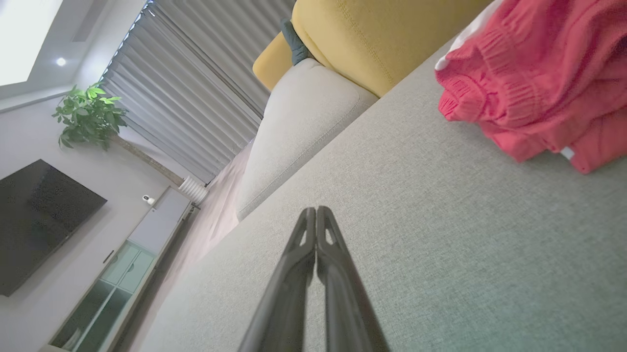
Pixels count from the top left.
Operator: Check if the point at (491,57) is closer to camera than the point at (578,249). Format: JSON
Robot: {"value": false}
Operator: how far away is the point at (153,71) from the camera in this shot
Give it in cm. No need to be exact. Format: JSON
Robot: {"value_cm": 330}
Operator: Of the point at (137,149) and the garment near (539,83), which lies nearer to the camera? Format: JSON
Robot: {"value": "garment near (539,83)"}
